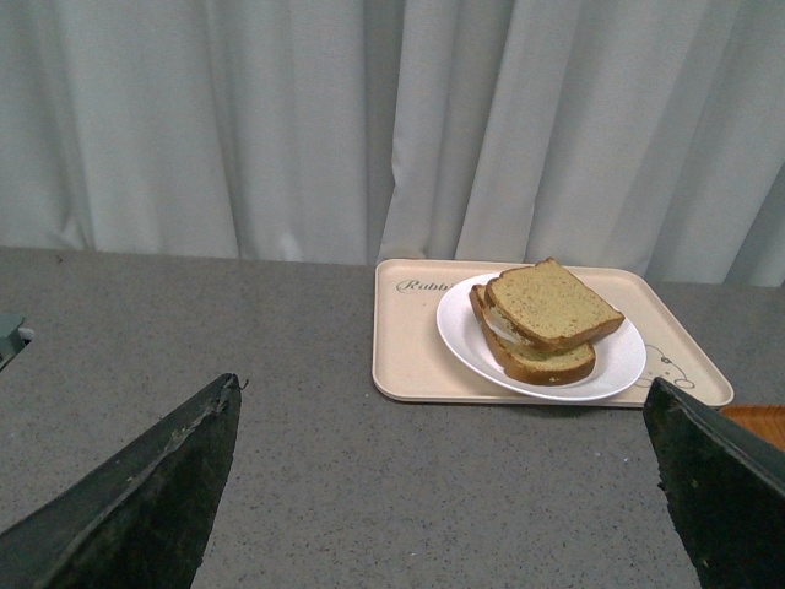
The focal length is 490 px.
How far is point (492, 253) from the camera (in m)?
0.684
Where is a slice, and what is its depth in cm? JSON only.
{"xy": [548, 307], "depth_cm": 50.9}
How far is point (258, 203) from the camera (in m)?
0.647
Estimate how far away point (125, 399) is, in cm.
45.6
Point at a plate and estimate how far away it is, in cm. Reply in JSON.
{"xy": [620, 350], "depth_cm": 52.5}
